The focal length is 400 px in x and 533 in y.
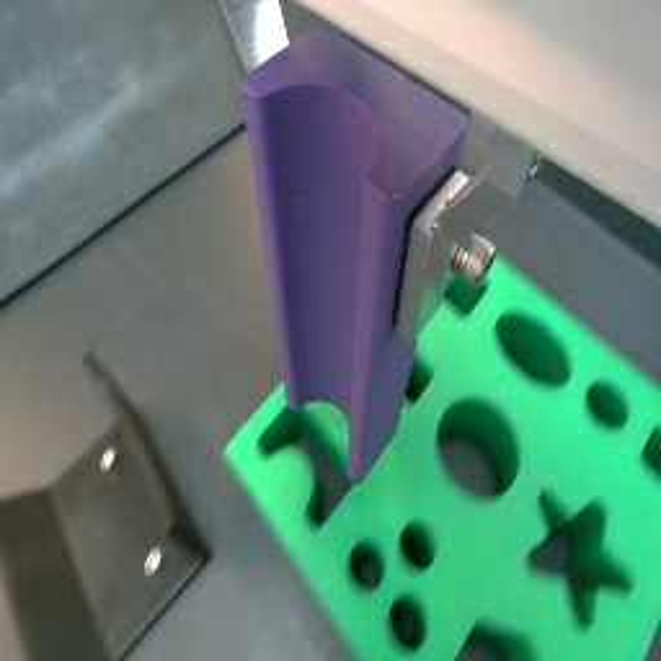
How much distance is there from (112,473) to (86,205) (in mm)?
228

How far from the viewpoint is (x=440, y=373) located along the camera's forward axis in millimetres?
283

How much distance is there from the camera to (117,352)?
1.202ft

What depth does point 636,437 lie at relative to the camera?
0.255 metres

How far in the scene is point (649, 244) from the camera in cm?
36.3

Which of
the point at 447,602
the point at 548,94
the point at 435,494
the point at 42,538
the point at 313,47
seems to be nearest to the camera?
the point at 548,94

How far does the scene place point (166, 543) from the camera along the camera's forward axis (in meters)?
0.290

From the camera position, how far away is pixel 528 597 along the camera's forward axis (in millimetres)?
223

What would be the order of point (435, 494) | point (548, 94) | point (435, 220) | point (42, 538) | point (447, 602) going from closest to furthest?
point (548, 94)
point (435, 220)
point (447, 602)
point (435, 494)
point (42, 538)

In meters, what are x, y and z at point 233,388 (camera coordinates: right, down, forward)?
(-0.076, 0.037, 0.344)

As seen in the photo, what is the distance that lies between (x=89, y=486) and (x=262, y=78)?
0.949 feet

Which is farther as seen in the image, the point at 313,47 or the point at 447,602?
the point at 447,602

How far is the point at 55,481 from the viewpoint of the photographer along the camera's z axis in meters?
0.314

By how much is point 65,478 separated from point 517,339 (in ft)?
1.198

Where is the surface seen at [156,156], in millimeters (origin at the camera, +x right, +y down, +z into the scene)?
(-186, -146, 447)

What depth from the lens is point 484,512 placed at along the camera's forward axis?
24.3 cm

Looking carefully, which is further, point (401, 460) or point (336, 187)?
point (401, 460)

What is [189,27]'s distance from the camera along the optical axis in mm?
453

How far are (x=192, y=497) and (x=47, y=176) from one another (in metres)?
0.293

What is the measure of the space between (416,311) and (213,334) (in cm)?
27.6

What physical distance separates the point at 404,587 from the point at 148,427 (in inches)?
8.82

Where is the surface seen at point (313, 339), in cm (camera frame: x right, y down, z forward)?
(-0.4, 0.3, 19.1)

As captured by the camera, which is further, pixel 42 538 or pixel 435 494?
pixel 42 538
